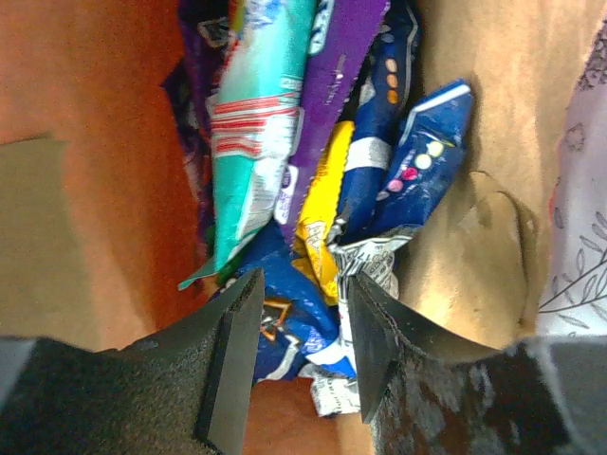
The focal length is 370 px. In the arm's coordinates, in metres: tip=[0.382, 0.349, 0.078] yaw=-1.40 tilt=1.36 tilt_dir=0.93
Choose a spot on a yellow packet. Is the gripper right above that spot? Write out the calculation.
Yellow packet: pixel (319, 212)
Spot straight below the gripper: (305, 278)
Error right in the picture ~ -0.011 m (as if seen from straight overhead; perspective puts the point's pixel right of the landing spot)
Error up in the picture ~ 0.026 m
Picture right, in the arm's axes = (cos(yaw), sin(yaw)) = (cos(-1.40), sin(-1.40)) = (0.170, -0.985)
Picture up, in the arm's axes = (-sin(yaw), cos(yaw)) = (0.985, 0.170)
Move = error right * picture right + error up * picture up = -0.011 * (0.170, -0.985) + 0.026 * (0.985, 0.170) = (0.024, 0.015) m
Goal = tip + move = (0.382, 0.349) + (0.024, 0.015) = (0.406, 0.364) m
Length of the move = sqrt(0.024**2 + 0.015**2) = 0.028 m
Lined up (within 0.02 m)? 0.028 >= 0.02, so no
